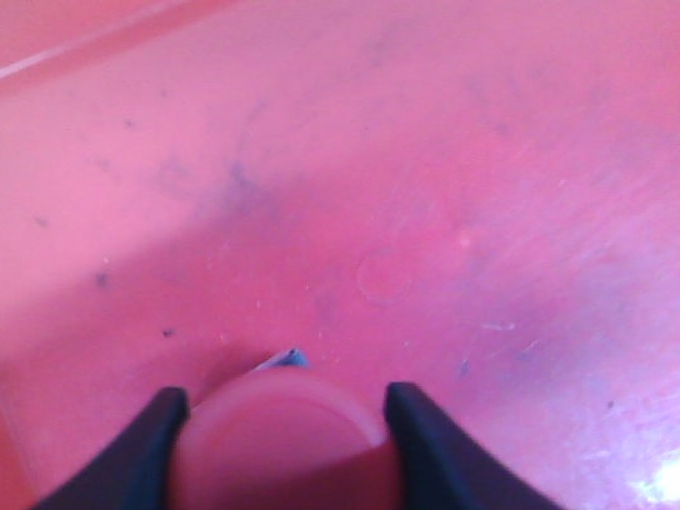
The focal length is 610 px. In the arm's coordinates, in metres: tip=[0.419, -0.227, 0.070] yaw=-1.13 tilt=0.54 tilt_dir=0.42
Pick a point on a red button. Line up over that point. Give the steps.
Red button: at (284, 471)
Where the gripper would land: (292, 426)
Offset right in the image: about -0.003 m
Offset up in the image: about -0.005 m
Image right, in the arm's axes = (cos(yaw), sin(yaw)) = (cos(-1.13), sin(-1.13)) = (0.427, -0.904)
Image up, in the arm's axes = (-sin(yaw), cos(yaw)) = (0.904, 0.427)
Move = offset right * image right + offset up * image up = -0.003 * (0.427, -0.904) + (-0.005) * (0.904, 0.427) = (-0.006, 0.001) m
New position = tip + move = (0.419, -0.227) + (-0.006, 0.001) = (0.413, -0.226) m
Length of the move = sqrt((-0.006)^2 + 0.001^2) = 0.006 m
Lined up before moving (within 0.02 m)? 0.006 < 0.02, so yes
